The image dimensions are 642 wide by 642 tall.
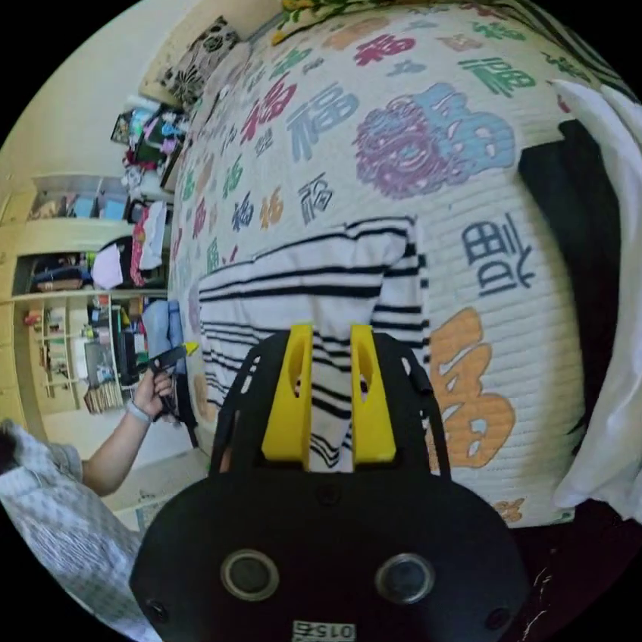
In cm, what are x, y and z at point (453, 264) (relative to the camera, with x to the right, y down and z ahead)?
(11.3, -5.0, 15.8)

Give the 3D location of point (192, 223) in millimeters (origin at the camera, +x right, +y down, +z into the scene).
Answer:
(-434, -330, 607)

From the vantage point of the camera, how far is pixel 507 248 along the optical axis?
0.127 meters

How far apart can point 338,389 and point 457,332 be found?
14.1 centimetres

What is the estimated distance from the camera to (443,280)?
16.4 centimetres

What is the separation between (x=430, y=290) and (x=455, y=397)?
0.098 metres

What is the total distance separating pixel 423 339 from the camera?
6.89 inches

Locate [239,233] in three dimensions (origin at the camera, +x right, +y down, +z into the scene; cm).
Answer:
(-15.9, -16.9, 37.7)

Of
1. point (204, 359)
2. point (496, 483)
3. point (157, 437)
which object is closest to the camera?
point (496, 483)

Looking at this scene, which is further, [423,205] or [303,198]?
[303,198]

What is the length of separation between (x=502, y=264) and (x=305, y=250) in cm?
21.4

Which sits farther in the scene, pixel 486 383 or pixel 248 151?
pixel 248 151

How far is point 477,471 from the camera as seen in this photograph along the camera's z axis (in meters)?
0.138

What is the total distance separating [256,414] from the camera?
7.0 centimetres

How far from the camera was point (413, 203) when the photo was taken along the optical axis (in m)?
0.176

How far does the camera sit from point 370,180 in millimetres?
202

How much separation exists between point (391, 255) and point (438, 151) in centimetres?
12.3

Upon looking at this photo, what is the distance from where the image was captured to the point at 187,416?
695mm

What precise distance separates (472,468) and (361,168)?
34.0cm

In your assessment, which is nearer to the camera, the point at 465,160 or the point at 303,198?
the point at 465,160

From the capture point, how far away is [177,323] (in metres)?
0.690

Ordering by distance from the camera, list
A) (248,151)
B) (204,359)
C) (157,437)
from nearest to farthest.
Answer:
(248,151), (204,359), (157,437)

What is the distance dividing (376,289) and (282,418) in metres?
0.162
